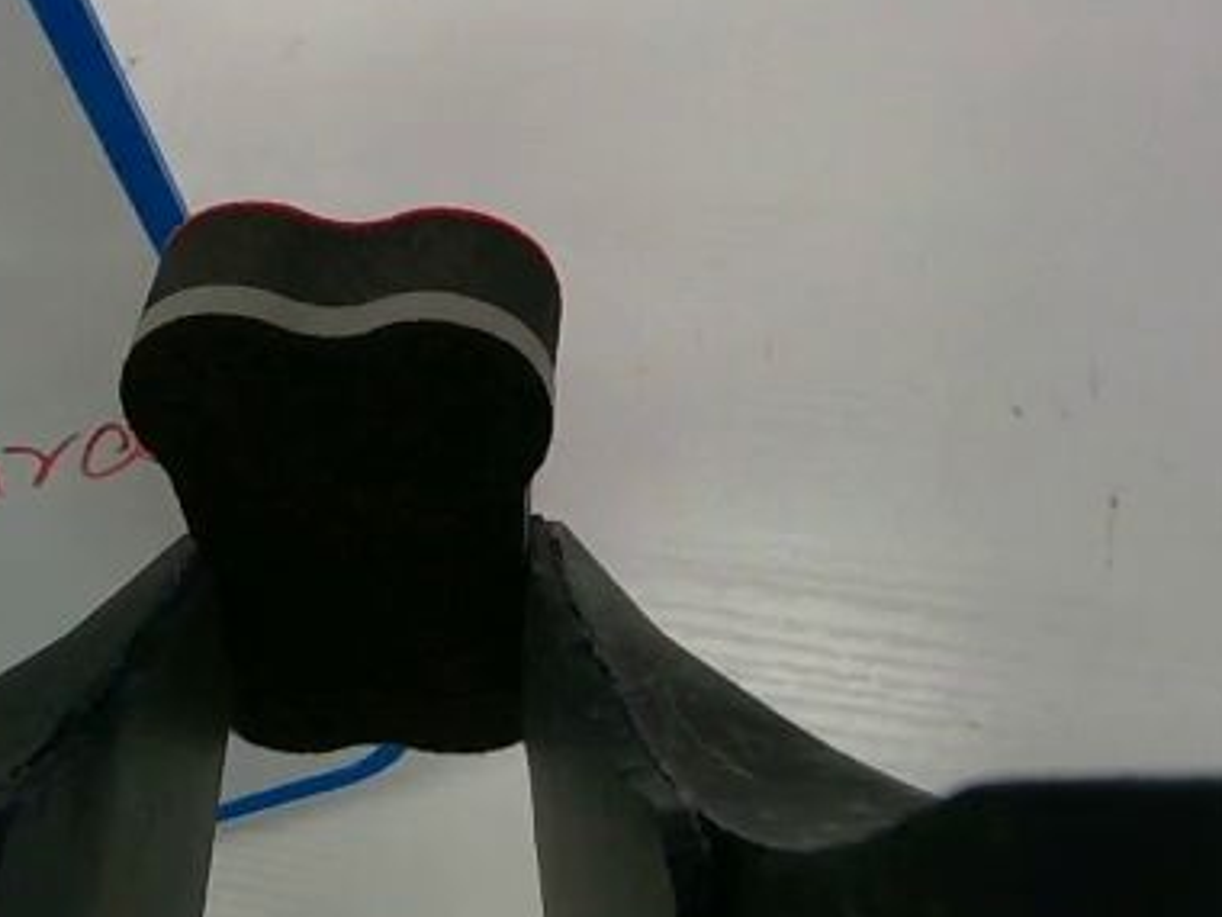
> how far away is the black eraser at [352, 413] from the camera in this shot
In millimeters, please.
approximately 117 millimeters
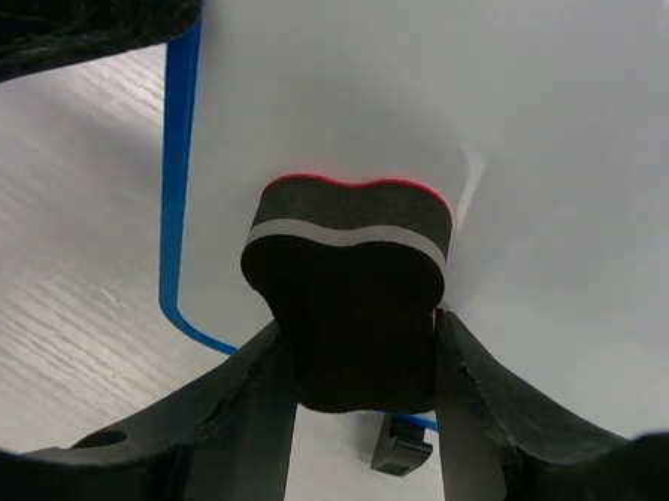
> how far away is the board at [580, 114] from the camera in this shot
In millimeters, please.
approximately 104 millimeters
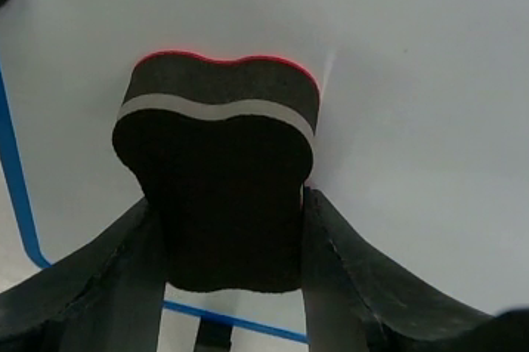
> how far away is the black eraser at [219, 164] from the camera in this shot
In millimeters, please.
approximately 122 millimeters
